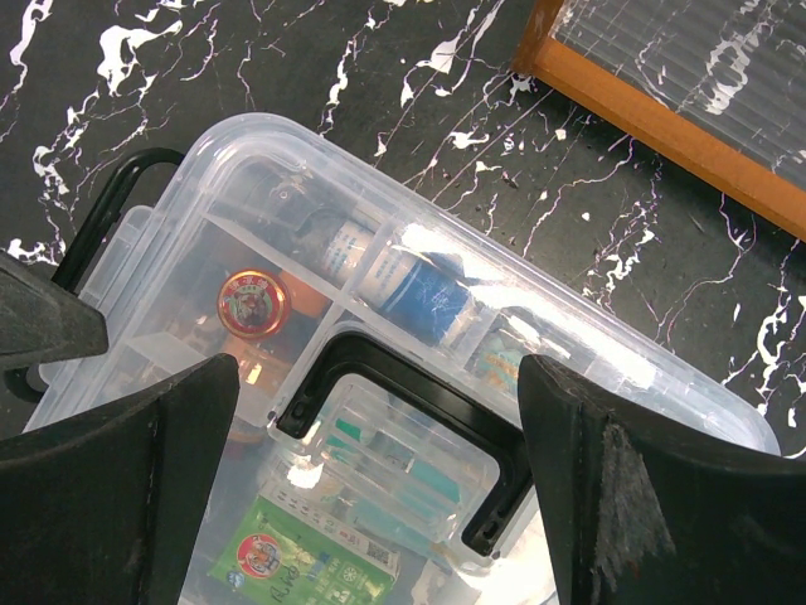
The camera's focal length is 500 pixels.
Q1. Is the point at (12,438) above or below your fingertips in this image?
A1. Below.

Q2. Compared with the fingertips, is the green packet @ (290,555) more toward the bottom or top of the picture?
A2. Bottom.

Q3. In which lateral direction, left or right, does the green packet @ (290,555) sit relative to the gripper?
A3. Left.

